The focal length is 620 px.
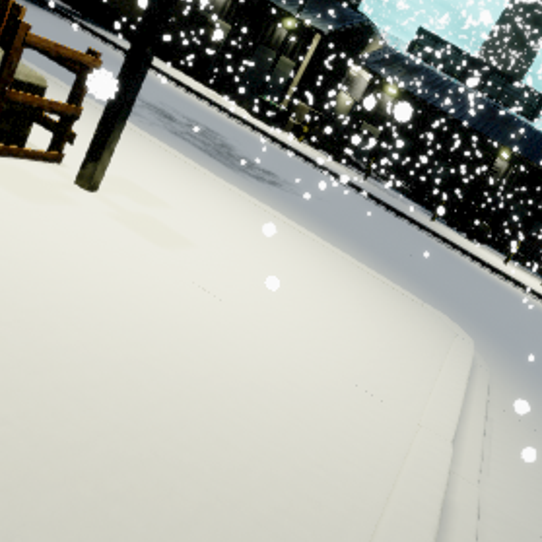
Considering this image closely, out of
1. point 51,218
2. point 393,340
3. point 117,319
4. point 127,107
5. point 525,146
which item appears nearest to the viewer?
point 117,319

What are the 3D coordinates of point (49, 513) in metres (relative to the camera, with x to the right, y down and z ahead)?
(-0.88, 1.00, 2.61)

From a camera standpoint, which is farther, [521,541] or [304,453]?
[521,541]

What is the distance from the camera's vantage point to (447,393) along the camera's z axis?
20.8 feet

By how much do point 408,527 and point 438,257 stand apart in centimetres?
1708

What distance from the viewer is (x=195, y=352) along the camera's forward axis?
15.0 feet

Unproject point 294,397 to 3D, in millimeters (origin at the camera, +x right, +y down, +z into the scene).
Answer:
(197, 960, 4638)

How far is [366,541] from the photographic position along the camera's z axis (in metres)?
3.35

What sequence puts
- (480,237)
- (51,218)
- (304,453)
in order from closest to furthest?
(304,453)
(51,218)
(480,237)

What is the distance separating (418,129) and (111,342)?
43.0 meters

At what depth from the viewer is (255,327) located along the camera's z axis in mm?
5594

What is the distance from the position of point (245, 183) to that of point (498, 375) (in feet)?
24.1

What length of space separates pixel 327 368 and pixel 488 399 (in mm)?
3561

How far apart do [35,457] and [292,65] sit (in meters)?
40.9

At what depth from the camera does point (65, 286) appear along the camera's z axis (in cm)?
461

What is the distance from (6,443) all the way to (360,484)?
6.86 feet

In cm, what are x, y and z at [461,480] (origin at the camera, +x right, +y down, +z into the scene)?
(165, 182, 506)

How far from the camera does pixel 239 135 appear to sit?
2338cm

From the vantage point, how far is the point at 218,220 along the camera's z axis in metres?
8.64

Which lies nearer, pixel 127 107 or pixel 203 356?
pixel 203 356

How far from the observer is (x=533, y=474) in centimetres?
616

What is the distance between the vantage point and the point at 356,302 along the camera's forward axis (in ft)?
26.9

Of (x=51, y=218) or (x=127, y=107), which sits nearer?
(x=51, y=218)
